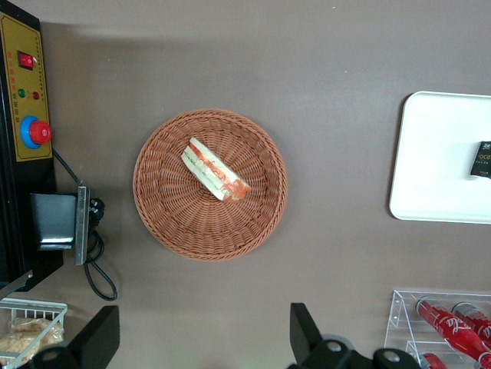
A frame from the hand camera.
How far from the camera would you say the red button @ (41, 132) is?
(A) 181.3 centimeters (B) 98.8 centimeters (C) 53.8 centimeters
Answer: C
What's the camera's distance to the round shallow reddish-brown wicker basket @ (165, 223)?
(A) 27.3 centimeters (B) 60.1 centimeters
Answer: B
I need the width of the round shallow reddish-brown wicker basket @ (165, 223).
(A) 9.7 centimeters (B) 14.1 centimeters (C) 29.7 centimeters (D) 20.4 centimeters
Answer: C
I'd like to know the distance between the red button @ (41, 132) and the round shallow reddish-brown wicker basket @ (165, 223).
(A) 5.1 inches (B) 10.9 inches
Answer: B
